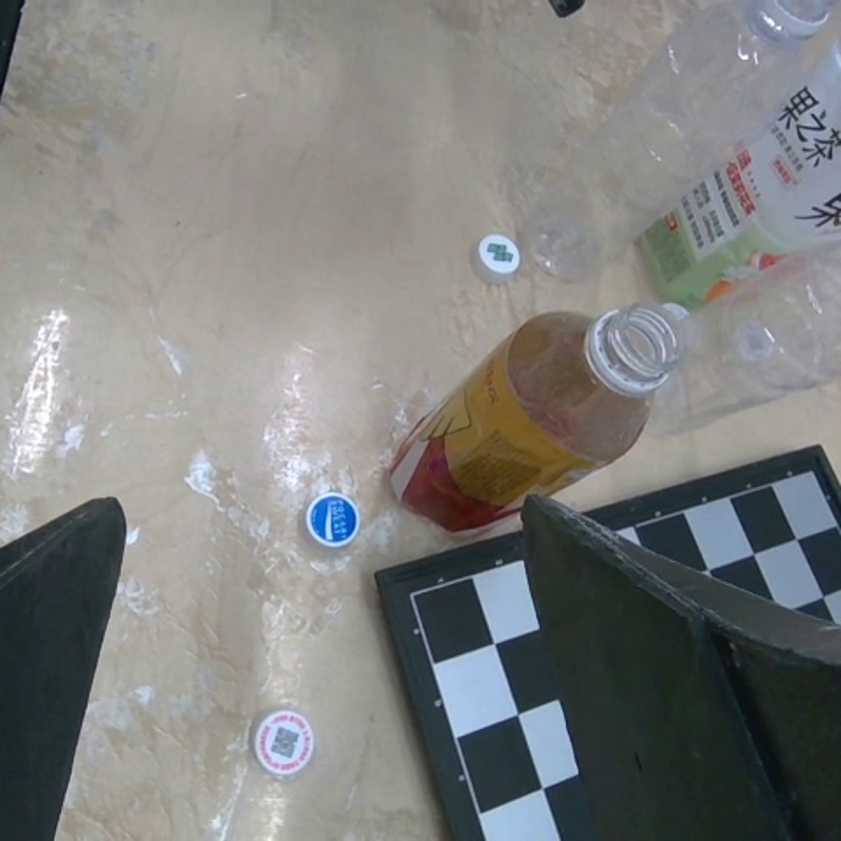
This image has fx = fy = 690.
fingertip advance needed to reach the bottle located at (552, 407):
8.7 cm
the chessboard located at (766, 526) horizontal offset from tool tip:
right by 26.6 cm
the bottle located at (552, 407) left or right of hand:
right
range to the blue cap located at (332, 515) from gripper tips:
21.3 cm
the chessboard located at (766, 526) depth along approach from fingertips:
13.8 cm
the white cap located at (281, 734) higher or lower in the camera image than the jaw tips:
lower
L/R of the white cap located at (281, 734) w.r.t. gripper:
left
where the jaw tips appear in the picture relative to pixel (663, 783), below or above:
above
